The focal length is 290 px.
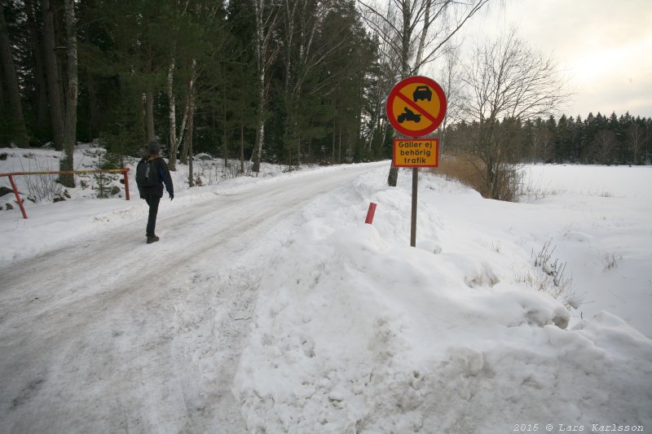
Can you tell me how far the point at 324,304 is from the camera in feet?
10.5

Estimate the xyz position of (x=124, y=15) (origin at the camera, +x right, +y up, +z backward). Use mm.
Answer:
(-8239, 8223, -11898)

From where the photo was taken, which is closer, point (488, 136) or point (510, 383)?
point (510, 383)

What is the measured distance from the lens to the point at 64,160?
1066 centimetres

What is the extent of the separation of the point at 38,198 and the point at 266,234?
29.1 ft

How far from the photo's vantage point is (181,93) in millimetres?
13281

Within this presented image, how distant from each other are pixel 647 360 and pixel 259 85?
1860cm

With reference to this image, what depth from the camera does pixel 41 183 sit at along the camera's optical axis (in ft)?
33.0

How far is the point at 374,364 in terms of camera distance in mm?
2395

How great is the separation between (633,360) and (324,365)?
2.25 metres

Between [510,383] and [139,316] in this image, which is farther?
[139,316]

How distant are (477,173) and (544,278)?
33.9ft

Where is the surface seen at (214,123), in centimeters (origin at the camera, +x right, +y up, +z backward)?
(-871, 734, -2281)

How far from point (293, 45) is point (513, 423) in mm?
21871

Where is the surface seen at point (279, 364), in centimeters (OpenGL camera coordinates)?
(-42, -134, -264)

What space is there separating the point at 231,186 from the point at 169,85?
20.4ft

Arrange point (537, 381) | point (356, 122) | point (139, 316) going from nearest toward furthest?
point (537, 381) → point (139, 316) → point (356, 122)

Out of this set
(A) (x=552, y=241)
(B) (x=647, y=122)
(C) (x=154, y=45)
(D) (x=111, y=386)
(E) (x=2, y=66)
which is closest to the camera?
(D) (x=111, y=386)

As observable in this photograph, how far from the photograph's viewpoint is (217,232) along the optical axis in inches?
253

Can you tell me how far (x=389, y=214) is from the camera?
6.56 meters

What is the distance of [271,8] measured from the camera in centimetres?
1745

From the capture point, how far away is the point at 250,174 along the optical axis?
727 inches
